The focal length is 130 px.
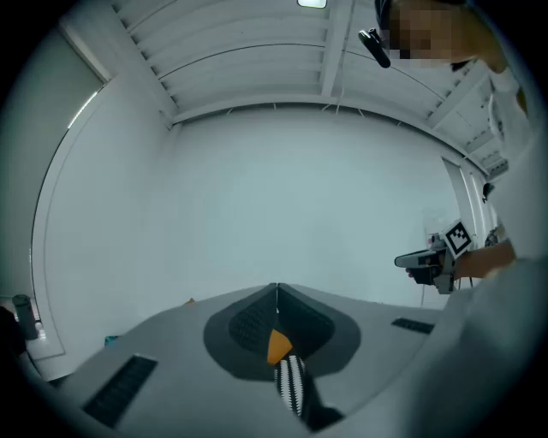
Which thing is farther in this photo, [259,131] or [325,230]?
[259,131]

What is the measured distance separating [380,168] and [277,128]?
1154mm

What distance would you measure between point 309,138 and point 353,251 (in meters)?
1.15

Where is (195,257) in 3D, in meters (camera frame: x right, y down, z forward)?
(-0.653, 0.320, 0.960)

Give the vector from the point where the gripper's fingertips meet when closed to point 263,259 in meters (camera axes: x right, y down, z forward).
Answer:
(-0.088, 0.246, 0.829)

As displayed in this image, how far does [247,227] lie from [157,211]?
1007 millimetres

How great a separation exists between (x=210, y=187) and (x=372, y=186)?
4.922 ft

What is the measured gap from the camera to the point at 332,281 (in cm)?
86.5

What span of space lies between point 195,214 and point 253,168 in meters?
0.66

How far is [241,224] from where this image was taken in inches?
39.67

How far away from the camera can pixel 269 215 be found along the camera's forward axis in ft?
3.32

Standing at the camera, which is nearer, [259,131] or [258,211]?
[258,211]

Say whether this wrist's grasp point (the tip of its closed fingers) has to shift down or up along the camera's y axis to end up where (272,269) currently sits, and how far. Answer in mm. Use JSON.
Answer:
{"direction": "down", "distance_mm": 313}

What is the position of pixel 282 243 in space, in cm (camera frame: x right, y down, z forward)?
(6.7, 17.9, 95.9)

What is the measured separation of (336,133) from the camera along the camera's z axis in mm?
1166

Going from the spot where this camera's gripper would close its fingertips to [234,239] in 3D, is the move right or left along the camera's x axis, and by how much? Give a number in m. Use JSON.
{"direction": "left", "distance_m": 0.321}

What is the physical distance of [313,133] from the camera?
3.851 ft

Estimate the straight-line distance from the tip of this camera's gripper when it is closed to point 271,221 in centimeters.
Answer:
89.3

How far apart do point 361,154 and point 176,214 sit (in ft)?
6.32

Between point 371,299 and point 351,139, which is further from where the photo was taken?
point 351,139

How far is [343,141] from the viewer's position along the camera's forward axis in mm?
1139

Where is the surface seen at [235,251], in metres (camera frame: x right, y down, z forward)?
(-0.302, 0.251, 0.962)

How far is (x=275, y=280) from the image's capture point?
898 mm

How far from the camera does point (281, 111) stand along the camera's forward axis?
127.8 centimetres

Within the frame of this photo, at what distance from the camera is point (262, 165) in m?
1.12
